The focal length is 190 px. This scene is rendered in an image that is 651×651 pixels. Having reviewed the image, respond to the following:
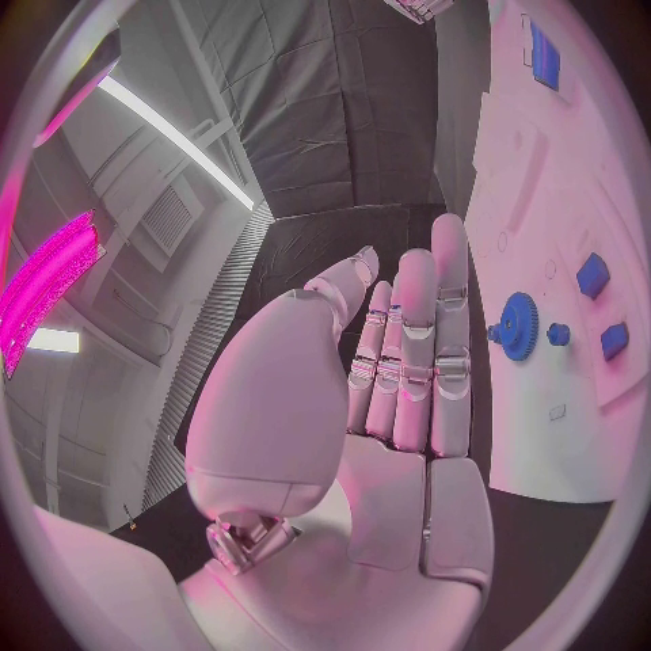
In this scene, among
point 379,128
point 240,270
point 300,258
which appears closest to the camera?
point 379,128

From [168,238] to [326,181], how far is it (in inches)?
73.33

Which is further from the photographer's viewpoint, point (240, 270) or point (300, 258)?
point (240, 270)

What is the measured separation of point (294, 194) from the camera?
1292mm

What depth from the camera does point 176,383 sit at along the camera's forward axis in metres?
1.298

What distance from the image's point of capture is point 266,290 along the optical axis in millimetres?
1225

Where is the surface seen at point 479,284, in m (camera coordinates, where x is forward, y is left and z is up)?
(0.227, -0.234, 0.053)

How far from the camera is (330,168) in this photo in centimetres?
105.0

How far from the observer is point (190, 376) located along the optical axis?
126.0 centimetres

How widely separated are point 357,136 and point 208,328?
159.4cm

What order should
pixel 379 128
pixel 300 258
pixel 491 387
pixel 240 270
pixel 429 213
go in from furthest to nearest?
pixel 240 270, pixel 300 258, pixel 429 213, pixel 379 128, pixel 491 387

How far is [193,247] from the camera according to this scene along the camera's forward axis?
1.743 metres

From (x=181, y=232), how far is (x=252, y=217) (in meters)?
0.910

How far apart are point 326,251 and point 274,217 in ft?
2.449

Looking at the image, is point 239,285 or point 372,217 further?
point 239,285

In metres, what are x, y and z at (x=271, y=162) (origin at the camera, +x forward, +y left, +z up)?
(1.111, 0.415, 0.964)

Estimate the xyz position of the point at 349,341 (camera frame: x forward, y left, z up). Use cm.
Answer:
(78.9, -8.8, -5.0)

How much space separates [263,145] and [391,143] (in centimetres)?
85.9

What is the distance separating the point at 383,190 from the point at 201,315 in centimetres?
175.1

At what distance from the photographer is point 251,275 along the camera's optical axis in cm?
137.9

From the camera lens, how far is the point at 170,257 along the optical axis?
162.5 cm

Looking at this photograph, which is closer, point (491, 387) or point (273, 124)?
point (491, 387)

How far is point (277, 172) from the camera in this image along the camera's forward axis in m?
1.177
